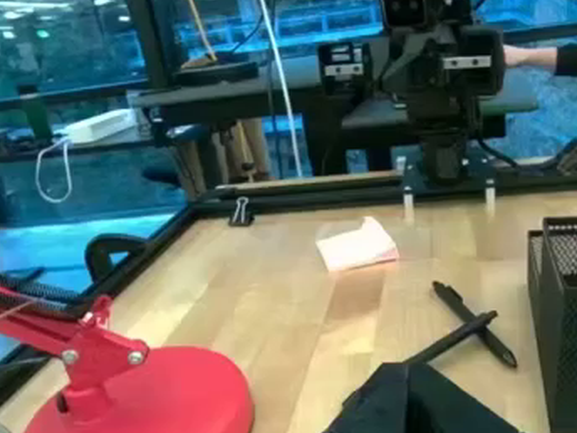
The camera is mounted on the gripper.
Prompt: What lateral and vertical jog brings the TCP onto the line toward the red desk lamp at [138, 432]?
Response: left by 13.8 cm; down by 13.5 cm

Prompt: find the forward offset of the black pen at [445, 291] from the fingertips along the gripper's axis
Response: 37.1 cm

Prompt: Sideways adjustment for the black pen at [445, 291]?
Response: right by 7.8 cm

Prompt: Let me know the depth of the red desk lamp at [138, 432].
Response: 32.9 cm

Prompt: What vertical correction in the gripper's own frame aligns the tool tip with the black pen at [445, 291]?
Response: down by 11.0 cm

